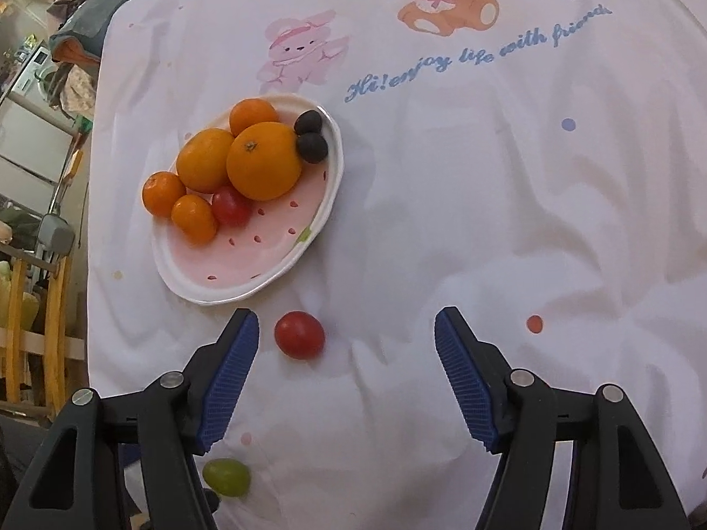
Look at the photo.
Input: Would someone who claims the green fruit located at [229, 477] lies left of the image centre be mistaken?
Output: No
Input: Which side edge of the image, right or left, would the green fruit located at [229, 477] reach if pushed sideways along the longest route out?
Output: Right
Input: Drag the cloth located at [579, 158] horizontally toward the nearest side edge of the frame. Which of its sides is at the front, right or left?
Output: Right
Input: Scanning the photo bottom row first and moving up, which gets encountered later, the red tomato located at [298, 331] or the green fruit located at [229, 477]?
Output: The red tomato
